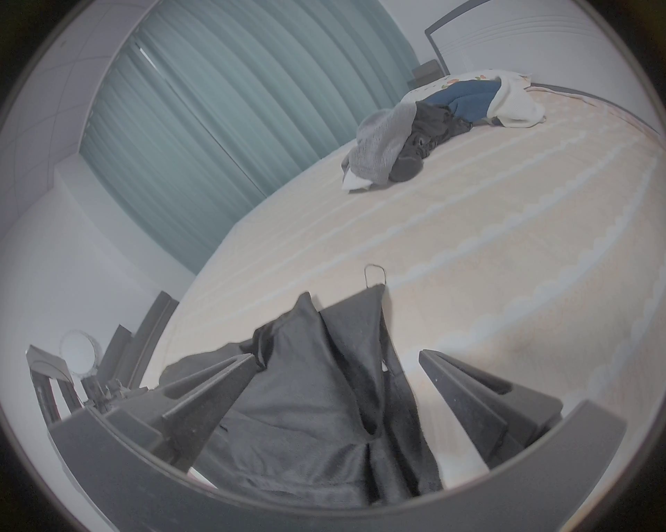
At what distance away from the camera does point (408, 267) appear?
0.176m

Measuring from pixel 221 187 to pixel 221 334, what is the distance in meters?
1.678

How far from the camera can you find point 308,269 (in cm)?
27.6

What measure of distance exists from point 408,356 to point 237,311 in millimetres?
325

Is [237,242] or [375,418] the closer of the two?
[375,418]

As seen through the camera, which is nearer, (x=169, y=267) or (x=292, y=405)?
(x=292, y=405)

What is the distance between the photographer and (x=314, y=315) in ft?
0.623

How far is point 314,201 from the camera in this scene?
0.487 meters

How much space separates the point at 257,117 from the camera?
1.099 metres

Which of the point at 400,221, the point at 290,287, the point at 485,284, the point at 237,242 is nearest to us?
the point at 485,284

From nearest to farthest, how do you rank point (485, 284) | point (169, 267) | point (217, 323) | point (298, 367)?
point (485, 284) < point (298, 367) < point (217, 323) < point (169, 267)

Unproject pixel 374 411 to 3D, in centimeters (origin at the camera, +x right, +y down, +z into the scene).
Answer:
(2.8, 9.8, 9.9)

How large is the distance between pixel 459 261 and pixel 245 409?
259 millimetres

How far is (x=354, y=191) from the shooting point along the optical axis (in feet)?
1.252

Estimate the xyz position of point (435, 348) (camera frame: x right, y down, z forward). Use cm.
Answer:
(7.6, 6.0, 11.4)

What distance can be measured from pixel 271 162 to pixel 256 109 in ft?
1.501

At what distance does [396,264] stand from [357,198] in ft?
0.689

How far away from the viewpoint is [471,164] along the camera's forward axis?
8.49 inches

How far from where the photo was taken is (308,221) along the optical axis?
1.339 feet

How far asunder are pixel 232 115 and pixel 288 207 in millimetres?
1266

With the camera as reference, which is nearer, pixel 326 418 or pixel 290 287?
pixel 326 418

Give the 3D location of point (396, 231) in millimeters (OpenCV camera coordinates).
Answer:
(82, -44, 220)

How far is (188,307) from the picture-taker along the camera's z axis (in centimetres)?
64.5
